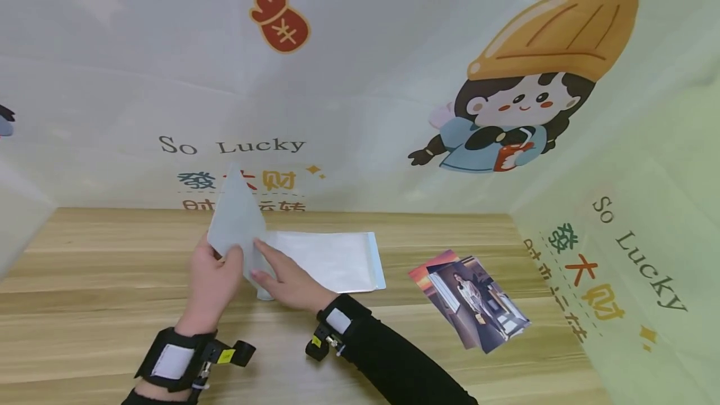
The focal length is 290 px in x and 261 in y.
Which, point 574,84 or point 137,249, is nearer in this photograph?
point 574,84

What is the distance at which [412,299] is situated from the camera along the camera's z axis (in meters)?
0.561

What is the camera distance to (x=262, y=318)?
1.612ft

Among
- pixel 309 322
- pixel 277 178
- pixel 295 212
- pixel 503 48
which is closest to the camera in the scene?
pixel 503 48

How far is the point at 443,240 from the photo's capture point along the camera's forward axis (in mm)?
670

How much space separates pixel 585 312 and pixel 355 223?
0.484 m

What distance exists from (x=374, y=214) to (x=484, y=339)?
35.5cm

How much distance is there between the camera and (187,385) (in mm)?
308

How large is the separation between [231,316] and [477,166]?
54.6cm

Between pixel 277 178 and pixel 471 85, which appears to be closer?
pixel 471 85

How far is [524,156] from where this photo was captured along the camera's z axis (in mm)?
566

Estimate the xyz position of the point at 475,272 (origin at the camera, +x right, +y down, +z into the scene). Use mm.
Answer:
(228, 169, 621)

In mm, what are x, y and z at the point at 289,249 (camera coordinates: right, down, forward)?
(-151, 103, 554)

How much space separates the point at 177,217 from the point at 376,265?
0.434 meters

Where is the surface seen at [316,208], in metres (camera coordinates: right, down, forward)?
(-0.119, 0.018, 0.659)

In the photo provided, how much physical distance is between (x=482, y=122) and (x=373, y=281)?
1.220ft

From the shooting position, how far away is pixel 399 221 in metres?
0.697

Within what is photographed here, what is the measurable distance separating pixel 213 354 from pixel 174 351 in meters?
0.040

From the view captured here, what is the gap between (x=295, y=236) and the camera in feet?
1.895

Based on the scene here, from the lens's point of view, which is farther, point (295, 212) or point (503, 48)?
point (295, 212)

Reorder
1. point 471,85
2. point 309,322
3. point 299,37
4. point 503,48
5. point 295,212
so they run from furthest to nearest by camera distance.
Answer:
point 295,212
point 309,322
point 471,85
point 503,48
point 299,37

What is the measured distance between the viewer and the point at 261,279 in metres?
0.428

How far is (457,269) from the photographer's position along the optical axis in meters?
0.621
